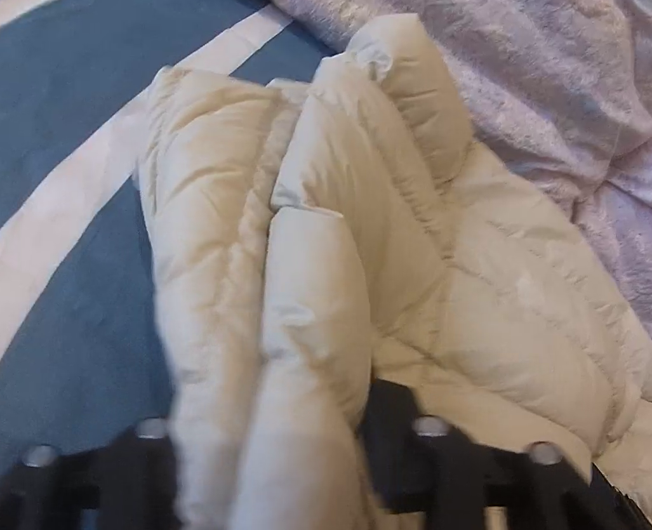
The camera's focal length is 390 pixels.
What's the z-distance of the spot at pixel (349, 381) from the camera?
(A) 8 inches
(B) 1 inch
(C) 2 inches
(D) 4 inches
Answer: D
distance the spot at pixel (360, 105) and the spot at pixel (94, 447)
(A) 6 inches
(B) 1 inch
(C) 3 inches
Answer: A
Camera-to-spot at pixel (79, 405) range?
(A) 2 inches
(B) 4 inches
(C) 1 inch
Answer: B
